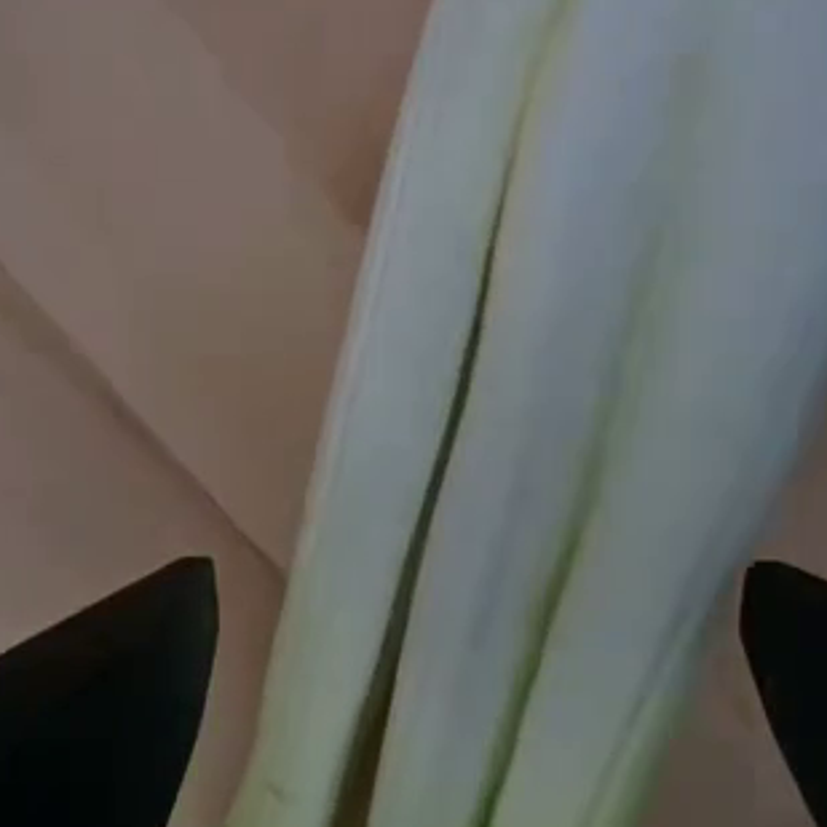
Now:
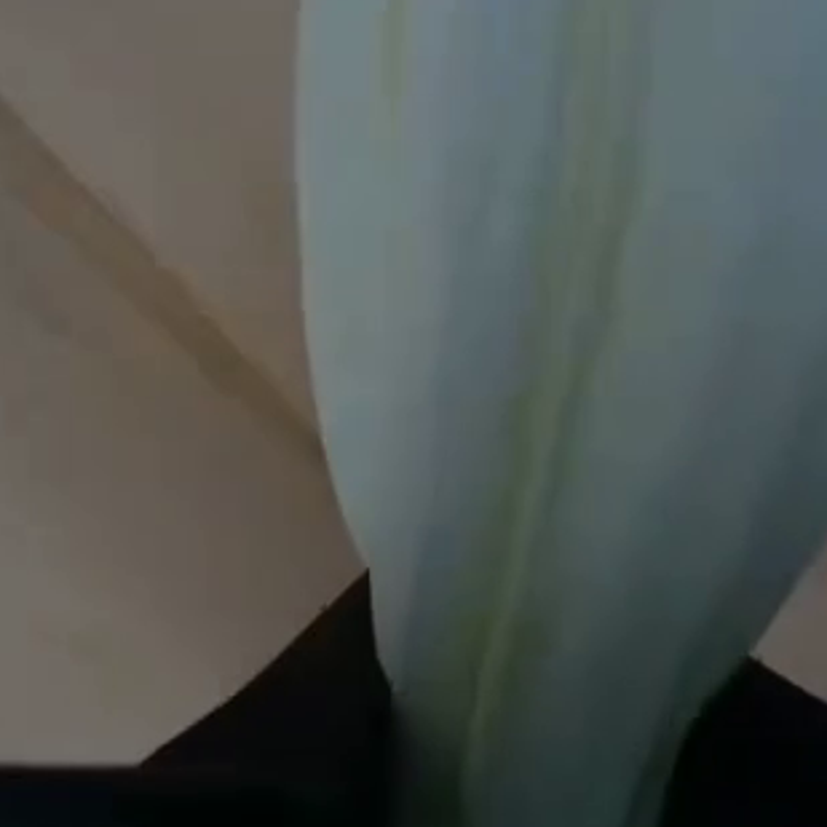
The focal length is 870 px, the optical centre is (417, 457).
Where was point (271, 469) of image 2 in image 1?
[61, 413]
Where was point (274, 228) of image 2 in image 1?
[57, 191]
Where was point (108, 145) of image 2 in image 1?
out of view
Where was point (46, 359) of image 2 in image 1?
out of view
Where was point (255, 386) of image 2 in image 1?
[45, 335]
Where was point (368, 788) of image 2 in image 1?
on the gripper
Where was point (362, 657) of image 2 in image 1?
on the gripper
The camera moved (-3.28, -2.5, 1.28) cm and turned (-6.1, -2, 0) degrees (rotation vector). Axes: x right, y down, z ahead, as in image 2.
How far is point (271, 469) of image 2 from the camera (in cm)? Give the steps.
In image 1: (61, 413)
Lens distortion: small
Corrected for the turn = (61, 413) rotated by (6.1, 2, 0) degrees = (92, 321)
Shift in x = 92 - 271 = -179 px
Pixels from centre = 92 - 417 = -325 px
Depth = (focal length · move right - pixels from centre · move ahead) / shift = (870 · (-3.28) - (-325) · 1.28) / (-179) = (-2853.6 - (-416)) / (-179) = -2437.6 / (-179) = 13.6 cm
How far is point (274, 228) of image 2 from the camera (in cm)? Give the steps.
In image 1: (57, 191)
Lens distortion: small
Corrected for the turn = (57, 191) rotated by (6.1, 2, 0) degrees = (79, 90)
Shift in x = 79 - 274 = -195 px
Pixels from centre = 79 - 417 = -338 px
Depth = (focal length · move right - pixels from centre · move ahead) / shift = (870 · (-3.28) - (-338) · 1.28) / (-195) = (-2853.6 - (-432.64)) / (-195) = -2420.96 / (-195) = 12.4 cm
